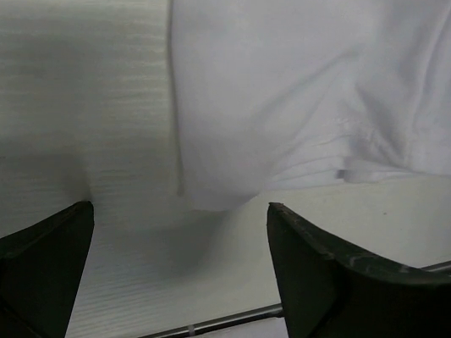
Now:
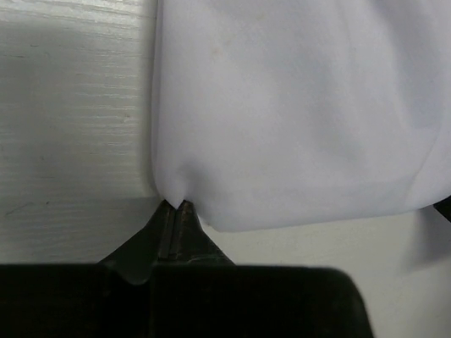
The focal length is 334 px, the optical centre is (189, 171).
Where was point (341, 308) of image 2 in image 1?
on the gripper
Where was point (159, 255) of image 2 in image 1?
on the gripper
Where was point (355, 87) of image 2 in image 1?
out of view
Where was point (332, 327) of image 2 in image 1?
on the gripper
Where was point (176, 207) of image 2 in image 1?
on the gripper
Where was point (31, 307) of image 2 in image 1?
on the gripper
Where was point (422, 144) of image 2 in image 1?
out of view
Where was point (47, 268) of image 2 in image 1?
on the gripper
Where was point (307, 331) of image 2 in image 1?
on the gripper
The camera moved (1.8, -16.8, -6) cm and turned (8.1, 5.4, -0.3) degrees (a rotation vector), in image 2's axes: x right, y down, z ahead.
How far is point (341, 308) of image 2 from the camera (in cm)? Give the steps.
In image 1: it moves with the camera, so can't triangulate
Depth by eye ≈ 3.1 cm
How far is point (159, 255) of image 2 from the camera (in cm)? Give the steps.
In image 1: it moves with the camera, so can't triangulate
Depth by eye ≈ 8.6 cm
